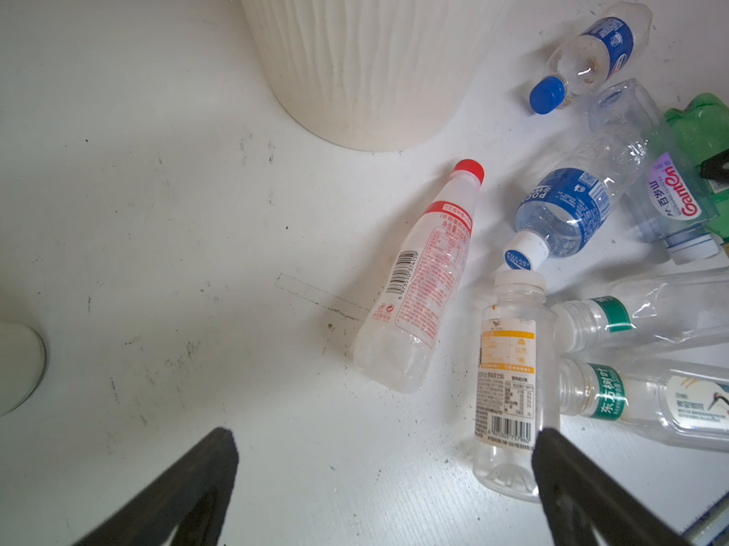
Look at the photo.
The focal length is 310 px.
At what distance from the camera does the orange-label bottle at x=505, y=378 appear? A rough figure will do.

8 in

What's the distance between the spot at pixel x=287, y=267 and the spot at pixel x=141, y=316? A rough figure will do.

5 in

What depth would a depth sensor at the camera report for the spot at pixel x=699, y=213? A rough figure will do.

10 in

Compute the depth of the spot at pixel x=59, y=209 in camera coordinates. A rough figure will do.

11 in

the depth at the spot at pixel x=141, y=316? A rough figure will do.

10 in

